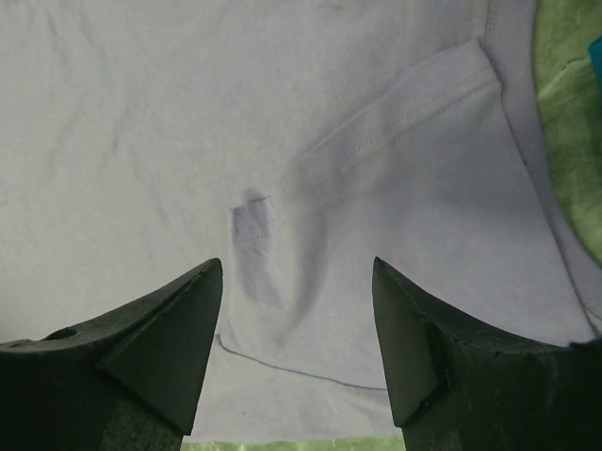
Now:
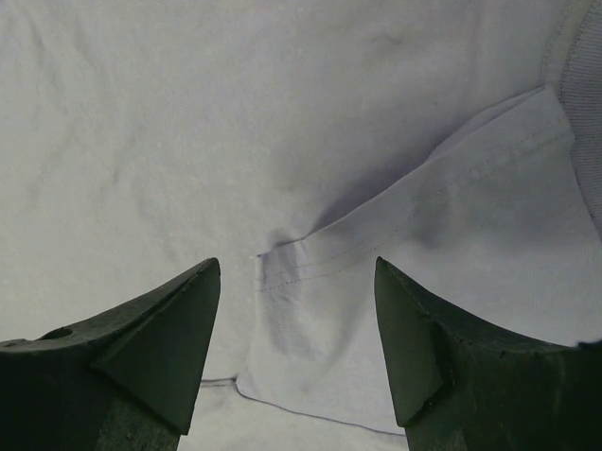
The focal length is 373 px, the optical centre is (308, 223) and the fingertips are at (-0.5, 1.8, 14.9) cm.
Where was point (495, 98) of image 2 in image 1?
[426, 53]
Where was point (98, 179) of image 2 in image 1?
[101, 147]
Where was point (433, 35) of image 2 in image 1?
[368, 0]
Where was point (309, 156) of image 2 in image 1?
[273, 117]
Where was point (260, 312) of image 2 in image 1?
[234, 263]
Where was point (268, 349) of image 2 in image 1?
[242, 299]
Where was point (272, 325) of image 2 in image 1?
[244, 276]
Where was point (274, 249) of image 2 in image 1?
[246, 205]
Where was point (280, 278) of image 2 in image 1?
[251, 232]
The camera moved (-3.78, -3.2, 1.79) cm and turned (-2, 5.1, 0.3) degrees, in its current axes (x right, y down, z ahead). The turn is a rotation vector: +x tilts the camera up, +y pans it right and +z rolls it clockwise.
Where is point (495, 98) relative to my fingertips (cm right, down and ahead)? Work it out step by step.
Match in image 1: (426, 53)
Lens distortion: small
Corrected for the turn = (426, 53) rotated by (2, -5.1, -0.3) degrees = (391, 41)
Disparity in x = 391 - 495 = -104 px
Pixels from centre = 391 - 308 = 83 px
Depth = (focal length × move right - pixels from centre × move ahead) / disparity = (373 × (-3.78) - 83 × 1.79) / (-104) = (-1409.94 - 148.57) / (-104) = -1558.51 / (-104) = 15.0 cm
Right of the camera = (x - centre x) × depth / focal length = (495 - 308) × 15.0 / 373 = 7.5 cm
Down from the camera = (y - centre y) × depth / focal length = (98 - 223) × 15.0 / 373 = -5.0 cm
Offset = (right, down, depth) - fingertips = (7.5, -5.0, 15.0) - (-0.5, 1.8, 14.9) = (8.0, -6.8, 0.1) cm
Would closing now pinch that exact spot? no
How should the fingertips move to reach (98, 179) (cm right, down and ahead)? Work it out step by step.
Match in image 1: (101, 147)
Lens distortion: small
Corrected for the turn = (101, 147) rotated by (2, -5.1, -0.3) degrees = (53, 130)
Disparity in y = 130 - 179 = -49 px
Pixels from centre = 130 - 223 = -93 px
Depth = (focal length × move down - pixels from centre × move ahead) / disparity = (373 × (-3.2) - (-93) × 1.79) / (-49) = (-1193.6 - (-166.47)) / (-49) = -1027.13 / (-49) = 21.0 cm
Right of the camera = (x - centre x) × depth / focal length = (98 - 308) × 21.0 / 373 = -11.8 cm
Down from the camera = (y - centre y) × depth / focal length = (179 - 223) × 21.0 / 373 = -2.5 cm
Offset = (right, down, depth) - fingertips = (-11.8, -2.5, 21.0) - (-0.5, 1.8, 14.9) = (-11.3, -4.3, 6.1) cm
Would closing now pinch that exact spot? no
